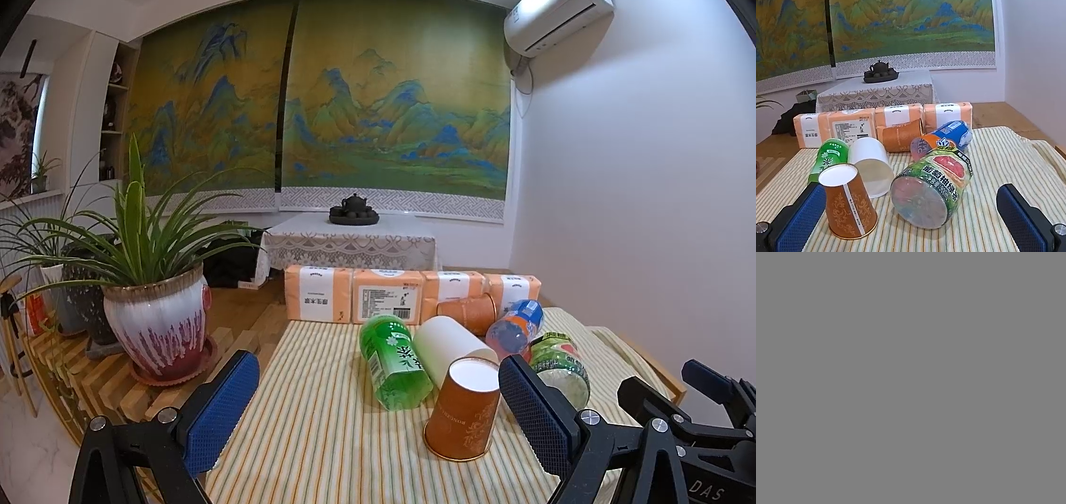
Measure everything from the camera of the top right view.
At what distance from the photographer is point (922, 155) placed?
14.34 inches

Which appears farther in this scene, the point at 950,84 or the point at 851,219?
the point at 950,84

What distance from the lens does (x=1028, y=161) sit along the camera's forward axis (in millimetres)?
356

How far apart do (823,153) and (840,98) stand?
2.902 feet

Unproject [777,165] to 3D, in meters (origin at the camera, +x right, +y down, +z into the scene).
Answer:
(-0.360, 0.109, 0.465)

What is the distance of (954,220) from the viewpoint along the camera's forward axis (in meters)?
0.256

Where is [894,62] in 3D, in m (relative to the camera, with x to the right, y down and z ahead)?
(-0.147, -0.556, 1.756)

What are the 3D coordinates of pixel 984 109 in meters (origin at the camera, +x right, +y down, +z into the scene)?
(0.620, -0.136, 1.645)

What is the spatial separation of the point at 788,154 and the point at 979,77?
64.67 inches

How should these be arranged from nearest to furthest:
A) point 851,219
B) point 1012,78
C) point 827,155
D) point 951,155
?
point 851,219 < point 951,155 < point 827,155 < point 1012,78

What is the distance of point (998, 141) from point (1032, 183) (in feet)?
0.512

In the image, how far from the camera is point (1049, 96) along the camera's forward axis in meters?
1.054

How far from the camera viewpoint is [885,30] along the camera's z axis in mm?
1645

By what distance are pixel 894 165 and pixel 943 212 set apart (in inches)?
7.78

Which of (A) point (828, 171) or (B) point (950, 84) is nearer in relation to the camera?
(A) point (828, 171)

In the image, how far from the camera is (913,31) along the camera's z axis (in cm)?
164.1

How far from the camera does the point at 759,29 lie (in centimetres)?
160.4

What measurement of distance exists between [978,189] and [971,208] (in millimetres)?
45

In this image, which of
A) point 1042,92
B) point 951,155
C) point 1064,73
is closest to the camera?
point 951,155

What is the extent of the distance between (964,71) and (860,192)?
1700mm

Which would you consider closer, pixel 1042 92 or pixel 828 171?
pixel 828 171

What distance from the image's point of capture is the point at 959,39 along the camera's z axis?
1641 millimetres

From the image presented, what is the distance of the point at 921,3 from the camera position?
1534mm
